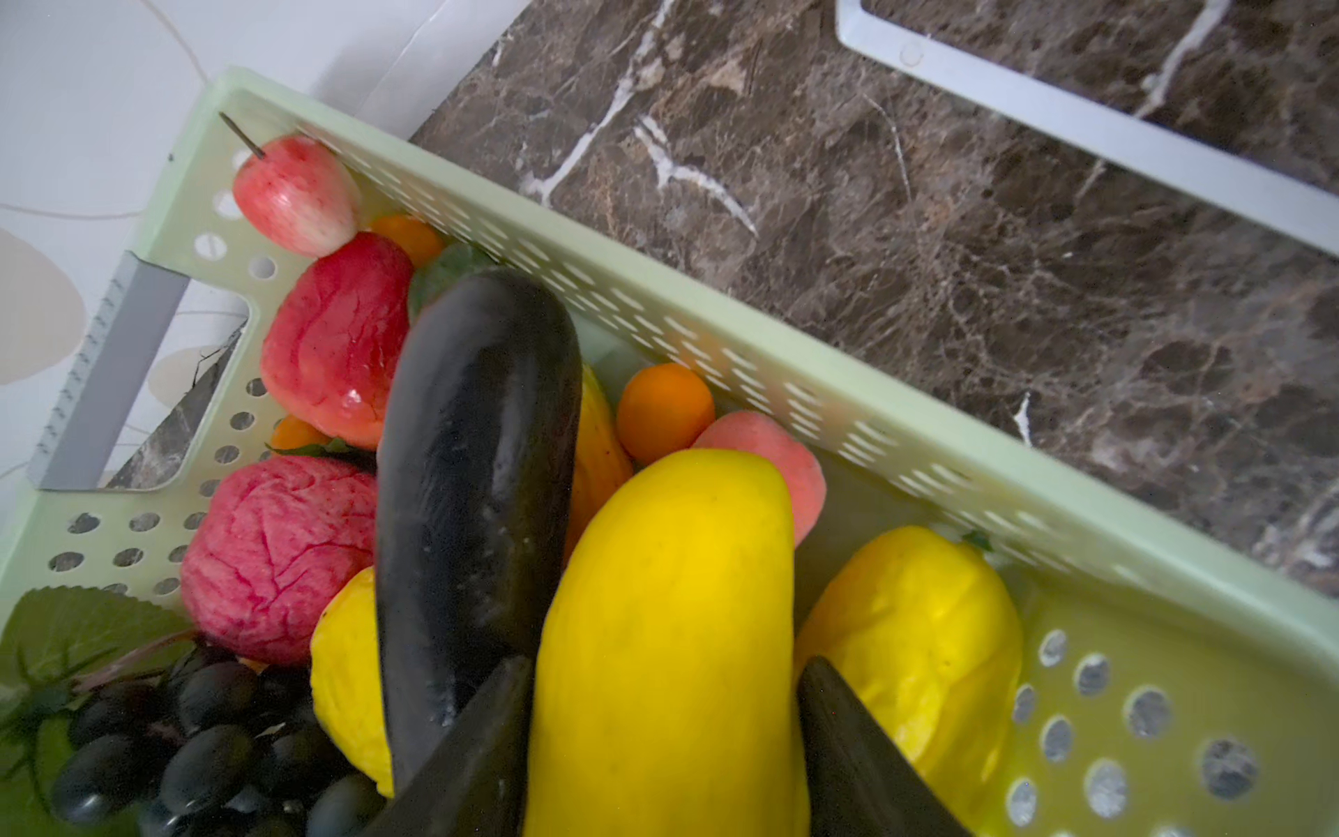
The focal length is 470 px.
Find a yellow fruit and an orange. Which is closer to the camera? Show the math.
Yellow fruit: pixel (662, 727), depth ≈ 6.8 cm
Orange: pixel (667, 408), depth ≈ 14.2 cm
Depths: 6.8 < 14.2
Answer: yellow fruit
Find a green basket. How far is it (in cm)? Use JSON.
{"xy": [1178, 730], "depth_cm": 7.6}
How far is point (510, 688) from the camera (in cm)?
8.2
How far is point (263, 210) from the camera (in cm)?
14.9
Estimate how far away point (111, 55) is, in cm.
17.6
